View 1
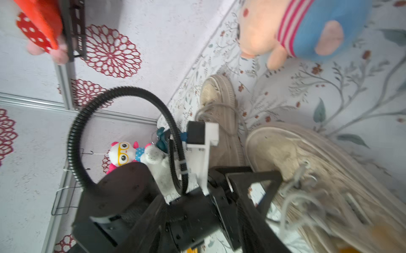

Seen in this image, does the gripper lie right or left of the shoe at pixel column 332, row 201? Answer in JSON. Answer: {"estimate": "left"}
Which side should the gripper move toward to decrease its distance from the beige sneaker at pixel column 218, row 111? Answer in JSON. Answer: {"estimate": "right"}
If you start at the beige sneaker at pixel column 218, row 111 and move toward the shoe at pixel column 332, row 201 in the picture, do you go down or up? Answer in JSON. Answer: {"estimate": "down"}
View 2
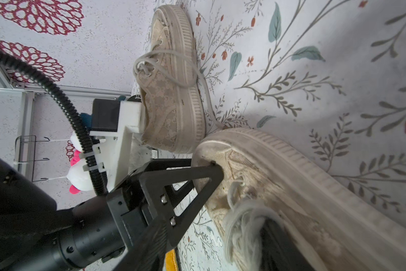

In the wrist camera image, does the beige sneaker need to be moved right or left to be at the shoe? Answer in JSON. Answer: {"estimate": "right"}
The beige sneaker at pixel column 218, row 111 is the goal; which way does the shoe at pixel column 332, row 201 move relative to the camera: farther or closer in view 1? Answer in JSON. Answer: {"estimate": "farther"}
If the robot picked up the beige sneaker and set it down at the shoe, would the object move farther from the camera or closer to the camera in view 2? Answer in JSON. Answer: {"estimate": "closer"}
